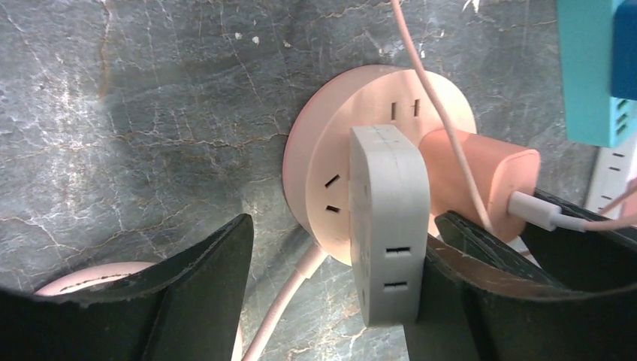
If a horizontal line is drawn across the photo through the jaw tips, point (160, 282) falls below it.
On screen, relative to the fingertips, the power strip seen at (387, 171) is higher.
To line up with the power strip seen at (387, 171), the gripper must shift right.
